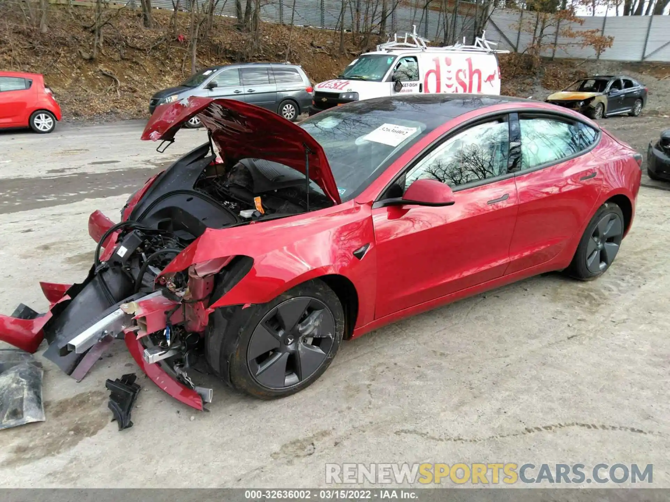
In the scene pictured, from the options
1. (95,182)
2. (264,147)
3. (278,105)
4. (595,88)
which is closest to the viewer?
(264,147)

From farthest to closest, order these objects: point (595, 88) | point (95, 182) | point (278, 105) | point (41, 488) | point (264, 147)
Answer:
point (595, 88) > point (278, 105) > point (95, 182) > point (264, 147) > point (41, 488)

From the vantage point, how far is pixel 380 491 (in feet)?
7.65

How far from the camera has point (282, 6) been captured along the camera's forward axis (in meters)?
24.5

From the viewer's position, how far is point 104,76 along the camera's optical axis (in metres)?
17.3

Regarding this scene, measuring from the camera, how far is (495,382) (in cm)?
308

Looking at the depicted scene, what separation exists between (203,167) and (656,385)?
3511mm

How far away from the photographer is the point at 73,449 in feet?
8.19

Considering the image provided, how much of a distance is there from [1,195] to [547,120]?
6.97 m

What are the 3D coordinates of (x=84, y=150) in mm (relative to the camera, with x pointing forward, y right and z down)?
(10219, -5223, -2096)

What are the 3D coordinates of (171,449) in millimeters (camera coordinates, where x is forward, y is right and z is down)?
(2506, -838, 1020)

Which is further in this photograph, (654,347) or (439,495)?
(654,347)

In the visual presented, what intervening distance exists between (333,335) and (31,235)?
13.4ft

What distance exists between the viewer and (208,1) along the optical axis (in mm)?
20906

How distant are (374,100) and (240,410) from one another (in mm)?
2710

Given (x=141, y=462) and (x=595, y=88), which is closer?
(x=141, y=462)

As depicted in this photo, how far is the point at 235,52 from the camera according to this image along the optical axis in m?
21.6

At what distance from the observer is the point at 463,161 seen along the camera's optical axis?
3354mm

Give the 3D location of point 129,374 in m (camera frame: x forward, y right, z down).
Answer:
(2.92, -1.23, 0.74)

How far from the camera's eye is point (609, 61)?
27.2 m

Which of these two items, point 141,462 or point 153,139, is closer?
point 141,462

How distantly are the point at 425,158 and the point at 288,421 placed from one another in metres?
1.81

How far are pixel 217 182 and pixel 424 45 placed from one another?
11778 millimetres
